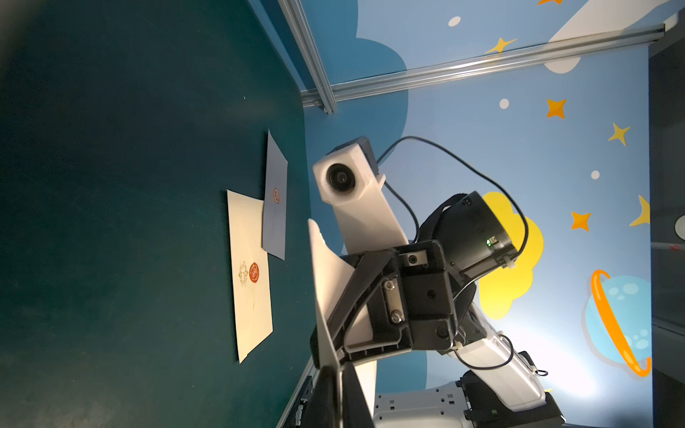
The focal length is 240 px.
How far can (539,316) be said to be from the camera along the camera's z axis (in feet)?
2.254

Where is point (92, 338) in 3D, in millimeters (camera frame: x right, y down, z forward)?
(-169, 70, 164)

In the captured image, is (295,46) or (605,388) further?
(605,388)

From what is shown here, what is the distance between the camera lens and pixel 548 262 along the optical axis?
680mm

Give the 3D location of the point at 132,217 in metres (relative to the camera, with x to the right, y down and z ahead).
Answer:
(-0.169, -0.009, 0.196)

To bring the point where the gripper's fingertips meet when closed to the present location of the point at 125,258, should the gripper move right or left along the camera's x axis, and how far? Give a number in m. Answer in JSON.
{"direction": "left", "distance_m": 0.168}

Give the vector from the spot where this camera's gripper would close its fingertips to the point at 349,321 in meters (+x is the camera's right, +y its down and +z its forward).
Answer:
(0.006, 0.000, 0.044)

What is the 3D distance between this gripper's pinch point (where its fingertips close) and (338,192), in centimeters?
9.3

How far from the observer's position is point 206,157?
0.939 ft

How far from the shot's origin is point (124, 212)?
19.0 centimetres

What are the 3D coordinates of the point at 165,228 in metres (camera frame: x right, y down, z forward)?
(-0.163, 0.000, 0.225)

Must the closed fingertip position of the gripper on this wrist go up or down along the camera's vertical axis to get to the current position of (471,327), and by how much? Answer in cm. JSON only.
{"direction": "down", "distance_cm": 5.4}

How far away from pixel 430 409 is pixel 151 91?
0.583m

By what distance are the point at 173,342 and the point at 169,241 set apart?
0.088 m

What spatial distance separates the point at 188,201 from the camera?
0.256 m

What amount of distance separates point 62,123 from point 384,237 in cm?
22.3

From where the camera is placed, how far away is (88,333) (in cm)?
16.2

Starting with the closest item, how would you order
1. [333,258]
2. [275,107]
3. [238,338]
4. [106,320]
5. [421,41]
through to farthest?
[333,258], [106,320], [238,338], [275,107], [421,41]

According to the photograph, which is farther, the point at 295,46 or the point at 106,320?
the point at 295,46

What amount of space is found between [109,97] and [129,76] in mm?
31

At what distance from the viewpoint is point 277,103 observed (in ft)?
1.674

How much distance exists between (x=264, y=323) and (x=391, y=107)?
2.105 ft

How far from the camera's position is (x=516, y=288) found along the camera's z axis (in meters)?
0.690

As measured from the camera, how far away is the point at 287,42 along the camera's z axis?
20.28 inches

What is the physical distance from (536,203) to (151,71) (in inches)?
34.22

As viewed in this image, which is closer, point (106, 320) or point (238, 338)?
point (106, 320)

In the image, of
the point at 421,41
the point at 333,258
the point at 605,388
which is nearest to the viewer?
the point at 333,258
